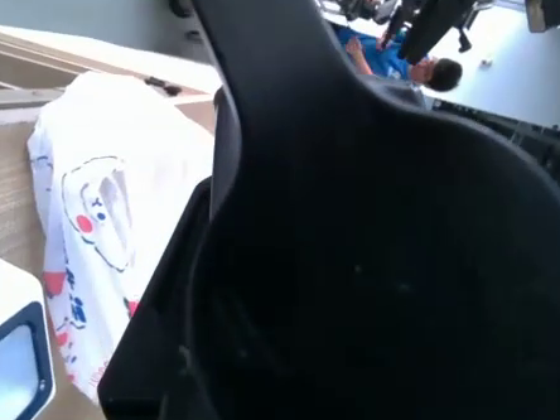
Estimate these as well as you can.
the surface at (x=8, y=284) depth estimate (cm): 24.7
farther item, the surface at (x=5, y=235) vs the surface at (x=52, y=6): surface at (x=52, y=6)
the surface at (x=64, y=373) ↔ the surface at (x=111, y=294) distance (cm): 19.2
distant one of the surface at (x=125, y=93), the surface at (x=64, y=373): surface at (x=64, y=373)
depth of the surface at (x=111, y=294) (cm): 31.3
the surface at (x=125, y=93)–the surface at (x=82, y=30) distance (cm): 133.7
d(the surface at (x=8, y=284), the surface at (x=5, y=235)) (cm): 6.1
